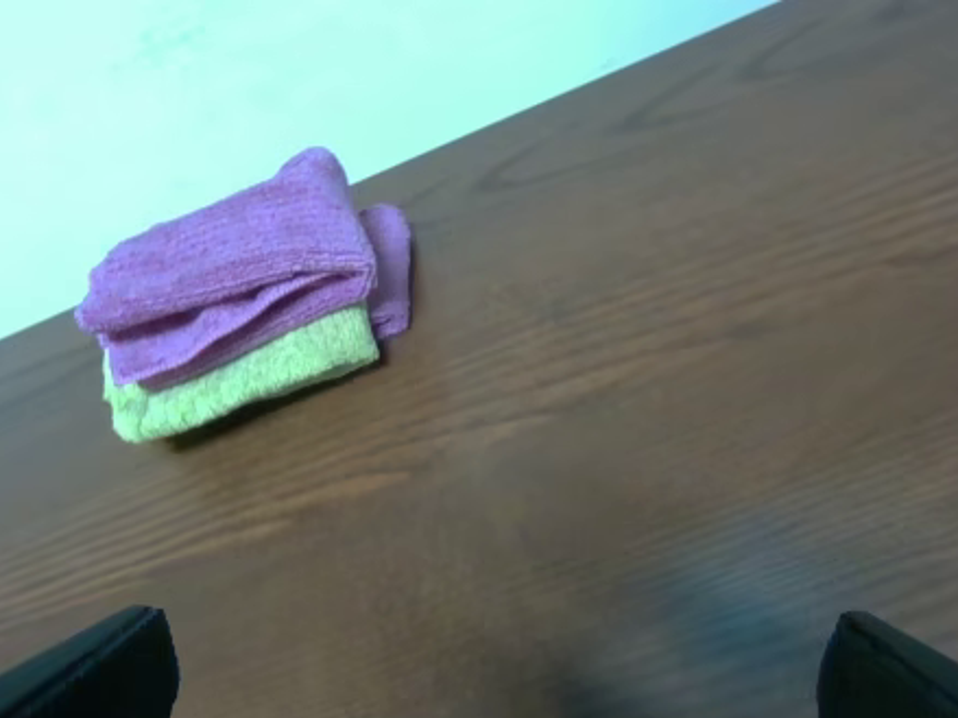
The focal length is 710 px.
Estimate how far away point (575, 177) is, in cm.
47.8
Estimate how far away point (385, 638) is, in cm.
27.2
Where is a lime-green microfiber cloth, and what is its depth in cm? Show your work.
Position in the image: (326, 348)
Opposite edges: (111, 405), (373, 344)
Size in pixels = √((373 - 111)² + (405 - 344)²) = 269 px
Physical size ≈ 14.0 cm
Depth = focal length × physical size / size in pixels = 710 × 14.0 / 269 = 37.0 cm
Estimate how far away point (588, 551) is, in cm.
27.0
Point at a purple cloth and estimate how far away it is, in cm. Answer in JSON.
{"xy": [245, 269], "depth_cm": 35.4}
